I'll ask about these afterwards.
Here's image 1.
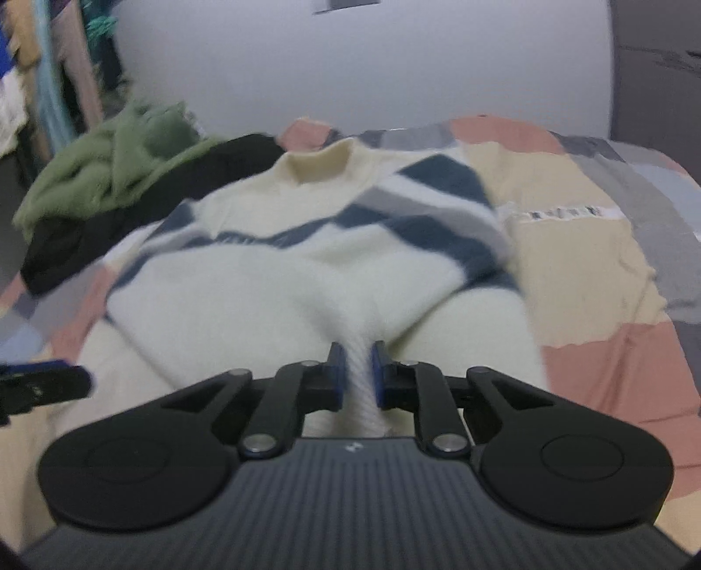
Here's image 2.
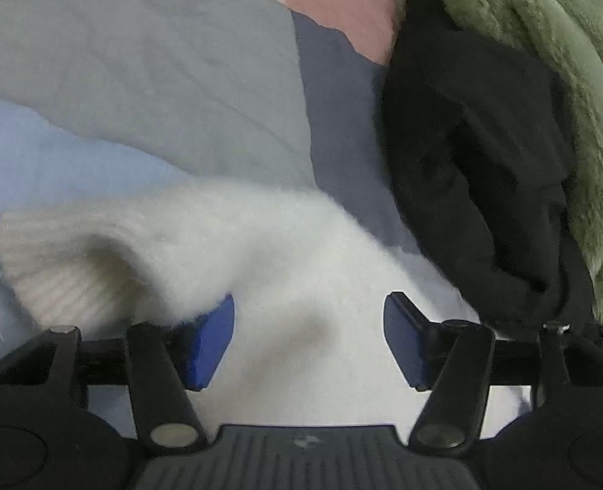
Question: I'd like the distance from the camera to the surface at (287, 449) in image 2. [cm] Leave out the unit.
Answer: 6.1

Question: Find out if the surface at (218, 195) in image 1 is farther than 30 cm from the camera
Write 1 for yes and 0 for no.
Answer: 1

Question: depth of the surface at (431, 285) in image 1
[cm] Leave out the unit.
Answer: 22.9

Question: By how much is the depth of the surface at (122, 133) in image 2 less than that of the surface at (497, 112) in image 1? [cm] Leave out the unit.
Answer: 126.5

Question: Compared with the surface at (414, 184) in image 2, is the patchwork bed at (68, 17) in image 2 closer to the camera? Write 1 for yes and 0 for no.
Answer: 1

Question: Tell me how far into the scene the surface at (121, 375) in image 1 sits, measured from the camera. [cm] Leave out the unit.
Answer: 21.2

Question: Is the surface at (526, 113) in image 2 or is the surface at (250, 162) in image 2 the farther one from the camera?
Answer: surface at (526, 113) in image 2

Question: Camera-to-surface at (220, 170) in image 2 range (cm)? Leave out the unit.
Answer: 19.7

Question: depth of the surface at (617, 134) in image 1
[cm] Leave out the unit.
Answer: 119.2

